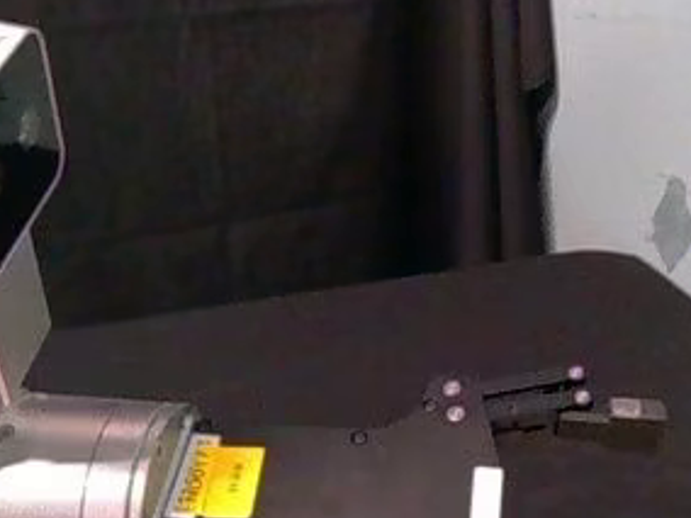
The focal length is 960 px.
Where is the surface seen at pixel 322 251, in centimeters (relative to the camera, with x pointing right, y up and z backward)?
(-2.0, 0.8, -97.7)

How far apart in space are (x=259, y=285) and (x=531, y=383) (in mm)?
683

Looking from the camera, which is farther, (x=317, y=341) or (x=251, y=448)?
(x=317, y=341)

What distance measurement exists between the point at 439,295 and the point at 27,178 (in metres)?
0.522

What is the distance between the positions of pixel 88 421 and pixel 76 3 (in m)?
0.625

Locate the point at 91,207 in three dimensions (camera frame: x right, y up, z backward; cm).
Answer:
(-22.4, 4.6, -89.7)

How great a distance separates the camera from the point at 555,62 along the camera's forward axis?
34.43 inches

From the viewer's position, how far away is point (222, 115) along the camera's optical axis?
90.6 centimetres

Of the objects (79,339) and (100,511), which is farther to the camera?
(79,339)

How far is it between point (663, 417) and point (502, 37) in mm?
643

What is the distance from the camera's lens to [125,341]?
70.4 cm

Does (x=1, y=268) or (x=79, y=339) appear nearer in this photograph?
(x=1, y=268)

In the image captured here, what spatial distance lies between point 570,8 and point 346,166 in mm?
269

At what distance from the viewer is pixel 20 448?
0.933 ft

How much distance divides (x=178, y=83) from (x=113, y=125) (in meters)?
0.068

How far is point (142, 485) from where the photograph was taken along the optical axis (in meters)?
0.276

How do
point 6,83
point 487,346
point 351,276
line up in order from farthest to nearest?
point 351,276
point 487,346
point 6,83

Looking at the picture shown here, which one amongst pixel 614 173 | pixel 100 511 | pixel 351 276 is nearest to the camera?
pixel 100 511

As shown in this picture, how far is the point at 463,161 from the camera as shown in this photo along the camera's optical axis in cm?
92.0

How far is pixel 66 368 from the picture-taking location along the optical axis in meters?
0.679

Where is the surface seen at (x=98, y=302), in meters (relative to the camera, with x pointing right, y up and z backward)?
(-0.225, -0.040, -0.927)

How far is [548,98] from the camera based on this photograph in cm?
90.9

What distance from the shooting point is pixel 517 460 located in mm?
507
